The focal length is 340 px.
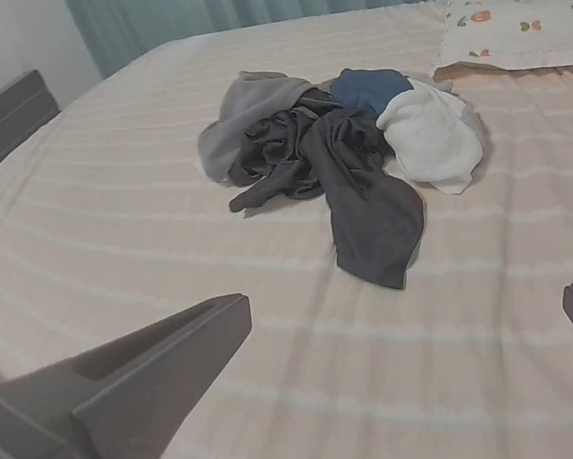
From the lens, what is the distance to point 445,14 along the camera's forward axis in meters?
0.833

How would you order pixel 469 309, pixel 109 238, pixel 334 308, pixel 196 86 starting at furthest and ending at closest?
pixel 196 86 > pixel 109 238 > pixel 334 308 > pixel 469 309

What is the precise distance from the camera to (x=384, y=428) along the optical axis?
0.957ft

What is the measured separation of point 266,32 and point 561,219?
4.200ft

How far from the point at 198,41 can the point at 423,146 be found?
4.852 feet

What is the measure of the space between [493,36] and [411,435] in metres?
0.663

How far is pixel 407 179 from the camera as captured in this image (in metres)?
0.469

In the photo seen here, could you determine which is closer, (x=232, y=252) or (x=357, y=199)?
(x=357, y=199)

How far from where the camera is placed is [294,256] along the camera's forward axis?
1.517 feet

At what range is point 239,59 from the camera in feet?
3.638

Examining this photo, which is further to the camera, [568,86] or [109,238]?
[109,238]

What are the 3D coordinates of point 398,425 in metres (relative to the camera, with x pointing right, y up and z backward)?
(0.085, -0.177, -0.289)

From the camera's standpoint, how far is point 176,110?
37.47 inches

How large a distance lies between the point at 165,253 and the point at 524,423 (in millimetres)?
509

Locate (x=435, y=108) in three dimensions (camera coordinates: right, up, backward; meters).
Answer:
(0.193, 0.155, -0.405)

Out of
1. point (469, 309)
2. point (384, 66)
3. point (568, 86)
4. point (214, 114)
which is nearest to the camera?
point (469, 309)

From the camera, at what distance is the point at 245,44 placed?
4.040 feet

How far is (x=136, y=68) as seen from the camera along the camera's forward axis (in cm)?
153.4

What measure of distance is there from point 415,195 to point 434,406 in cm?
24.7

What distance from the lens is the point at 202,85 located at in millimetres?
1034

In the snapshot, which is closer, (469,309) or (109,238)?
(469,309)

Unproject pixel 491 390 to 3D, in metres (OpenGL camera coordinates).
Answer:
(0.165, -0.152, -0.267)

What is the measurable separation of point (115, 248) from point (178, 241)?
0.141m
